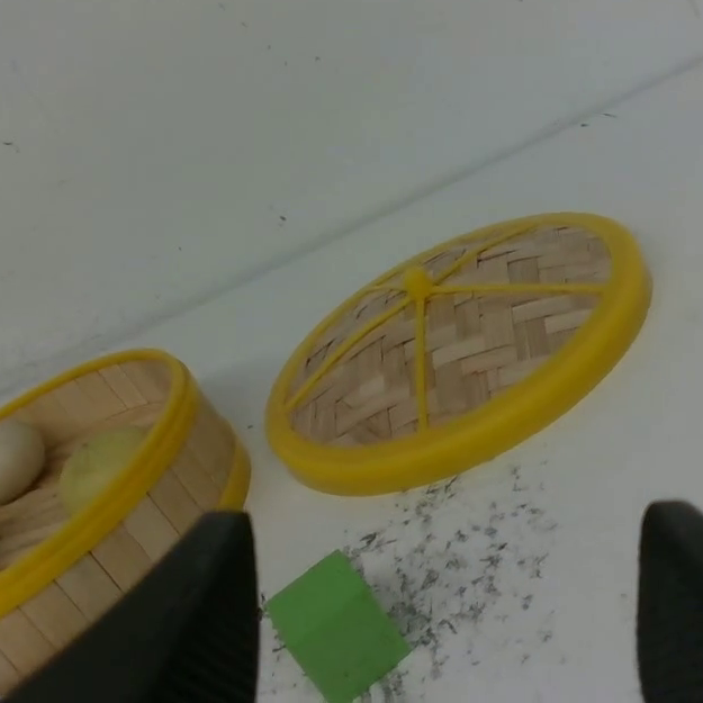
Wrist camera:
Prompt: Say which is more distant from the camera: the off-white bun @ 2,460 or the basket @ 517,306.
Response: the off-white bun

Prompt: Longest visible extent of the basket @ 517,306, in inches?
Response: about 8.3 inches

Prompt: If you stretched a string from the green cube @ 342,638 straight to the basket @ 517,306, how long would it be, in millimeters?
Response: about 201 millimeters

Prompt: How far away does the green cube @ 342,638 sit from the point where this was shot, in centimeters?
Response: about 36.7 centimeters

